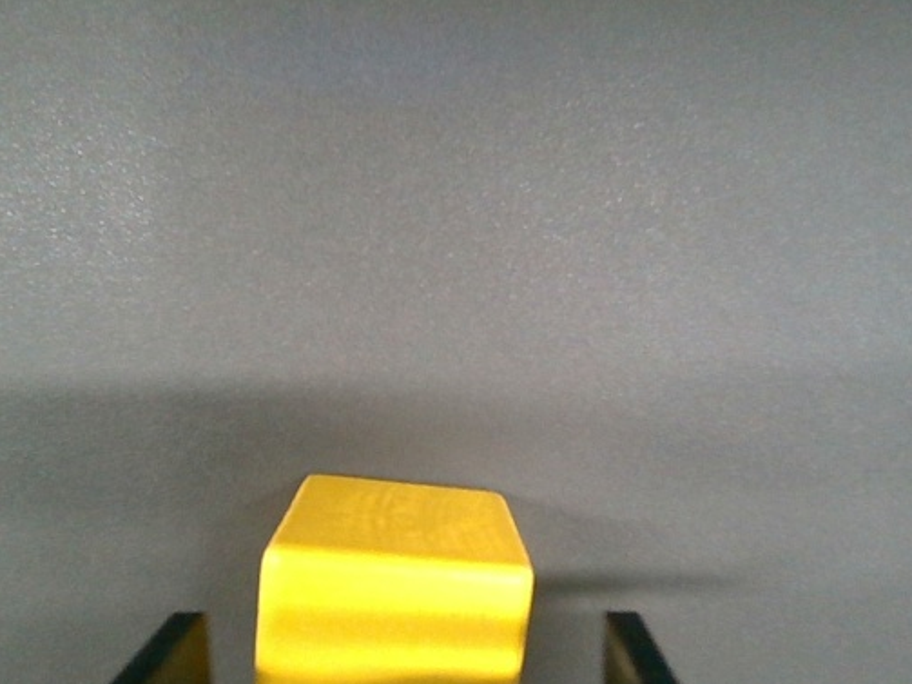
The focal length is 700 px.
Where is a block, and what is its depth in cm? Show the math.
Location: (394, 583)
Endpoints: (258, 633), (522, 649)
Size in the image = √((522 − 258)² + (649 − 633)²) = 264 px
True size ≈ 4.8 cm
Distance = focal length × true size ÷ size in the image = 700 × 4.8 ÷ 264 = 12.7 cm
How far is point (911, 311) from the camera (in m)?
0.17
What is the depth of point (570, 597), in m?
0.18
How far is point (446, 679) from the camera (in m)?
0.13
